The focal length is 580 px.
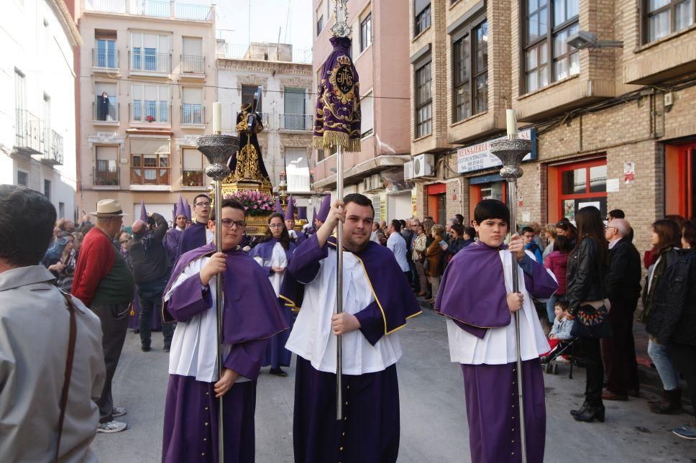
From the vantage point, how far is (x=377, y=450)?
11.7ft

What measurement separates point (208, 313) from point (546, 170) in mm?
10807

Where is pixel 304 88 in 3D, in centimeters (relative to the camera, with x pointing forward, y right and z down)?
(3741, -280, -918)

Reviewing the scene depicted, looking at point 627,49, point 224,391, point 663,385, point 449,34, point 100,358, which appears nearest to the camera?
point 100,358

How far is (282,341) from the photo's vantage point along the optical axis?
24.2 ft

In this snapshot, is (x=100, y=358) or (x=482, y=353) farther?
(x=482, y=353)

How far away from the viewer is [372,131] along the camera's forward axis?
21297 millimetres

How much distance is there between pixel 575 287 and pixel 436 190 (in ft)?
44.1

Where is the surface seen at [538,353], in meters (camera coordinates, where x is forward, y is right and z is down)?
(3.72, 1.22, 0.78)

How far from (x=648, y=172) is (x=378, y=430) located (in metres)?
8.14

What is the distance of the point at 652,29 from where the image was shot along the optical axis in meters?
9.62

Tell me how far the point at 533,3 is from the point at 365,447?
11.8 meters

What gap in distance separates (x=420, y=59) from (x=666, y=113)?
10.3m

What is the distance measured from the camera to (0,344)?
1.73 m

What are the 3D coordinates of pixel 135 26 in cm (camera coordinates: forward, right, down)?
(3459, -1264, -1221)

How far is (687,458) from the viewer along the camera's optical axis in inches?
182

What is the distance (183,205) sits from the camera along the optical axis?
10797 mm

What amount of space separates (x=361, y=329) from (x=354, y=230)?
0.63m

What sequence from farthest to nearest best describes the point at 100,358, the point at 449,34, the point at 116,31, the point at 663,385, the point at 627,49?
the point at 116,31 → the point at 449,34 → the point at 627,49 → the point at 663,385 → the point at 100,358

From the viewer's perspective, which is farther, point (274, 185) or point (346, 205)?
point (274, 185)

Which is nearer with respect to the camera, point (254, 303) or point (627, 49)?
point (254, 303)

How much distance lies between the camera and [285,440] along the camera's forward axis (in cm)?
502

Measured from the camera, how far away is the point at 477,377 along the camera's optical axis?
12.5 feet
